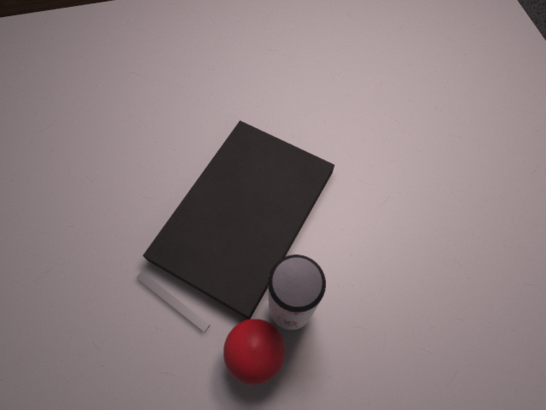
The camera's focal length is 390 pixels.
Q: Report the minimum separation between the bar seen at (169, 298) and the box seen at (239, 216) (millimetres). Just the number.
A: 15
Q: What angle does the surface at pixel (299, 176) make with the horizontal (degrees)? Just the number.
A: 0
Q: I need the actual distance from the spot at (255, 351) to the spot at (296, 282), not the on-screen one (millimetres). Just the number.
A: 95
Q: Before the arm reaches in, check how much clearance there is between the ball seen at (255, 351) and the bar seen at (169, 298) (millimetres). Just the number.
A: 35
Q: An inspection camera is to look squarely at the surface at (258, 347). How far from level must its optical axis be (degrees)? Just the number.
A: 80
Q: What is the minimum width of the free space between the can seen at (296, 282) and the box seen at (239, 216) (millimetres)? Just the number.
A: 9
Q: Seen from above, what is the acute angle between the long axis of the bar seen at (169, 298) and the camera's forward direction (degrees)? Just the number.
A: 55
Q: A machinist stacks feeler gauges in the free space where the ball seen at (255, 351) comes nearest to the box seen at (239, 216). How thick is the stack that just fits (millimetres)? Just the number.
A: 6
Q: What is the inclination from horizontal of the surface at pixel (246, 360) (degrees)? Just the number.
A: 23
